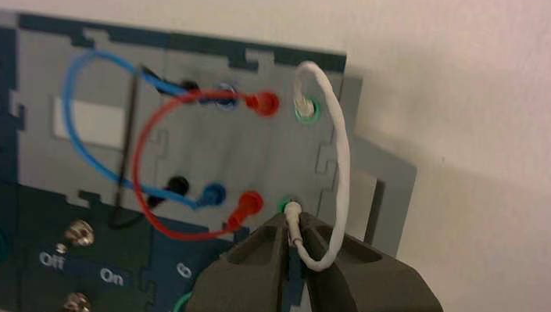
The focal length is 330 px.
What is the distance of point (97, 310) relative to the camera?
22.5 cm

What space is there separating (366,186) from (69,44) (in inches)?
8.80

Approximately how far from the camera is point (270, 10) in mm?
260

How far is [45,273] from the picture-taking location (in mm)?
228

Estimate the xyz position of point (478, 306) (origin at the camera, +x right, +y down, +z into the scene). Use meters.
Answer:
(0.164, 0.121, 0.262)

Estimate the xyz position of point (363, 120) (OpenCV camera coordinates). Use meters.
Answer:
(0.068, -0.028, 0.259)

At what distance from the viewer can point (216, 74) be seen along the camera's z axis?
18.5cm

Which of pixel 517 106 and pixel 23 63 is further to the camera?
pixel 517 106

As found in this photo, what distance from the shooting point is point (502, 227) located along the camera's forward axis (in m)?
0.251

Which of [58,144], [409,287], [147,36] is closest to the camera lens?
[409,287]

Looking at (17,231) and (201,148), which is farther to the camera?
(17,231)

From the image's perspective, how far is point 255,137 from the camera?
18.7cm

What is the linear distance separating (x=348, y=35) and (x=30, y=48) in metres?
0.212

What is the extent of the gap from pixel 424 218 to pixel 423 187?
2.5 cm

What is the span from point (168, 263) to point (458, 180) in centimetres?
21.8

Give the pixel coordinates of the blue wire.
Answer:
[67, 97]

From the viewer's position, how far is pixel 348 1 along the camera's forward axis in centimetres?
24.9

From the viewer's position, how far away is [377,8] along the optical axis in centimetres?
24.6
